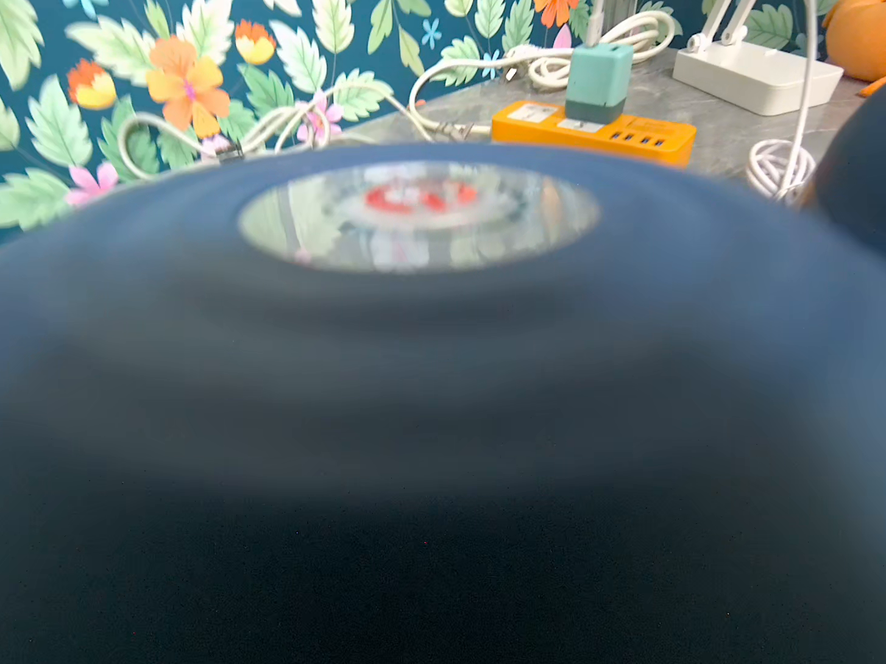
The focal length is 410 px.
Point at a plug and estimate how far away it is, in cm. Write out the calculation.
Location: (601, 64)
Edge pixels: (568, 78), (628, 86)
Span in pixels = sqrt((628 - 568)^2 + (86 - 78)^2) = 61 px
Actual span: about 4.5 cm
Depth = focal length * actual span / span in pixels = 410 * 4.5 / 61 = 30.2 cm
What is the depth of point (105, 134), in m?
0.399
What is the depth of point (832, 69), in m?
0.360
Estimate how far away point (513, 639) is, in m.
0.067
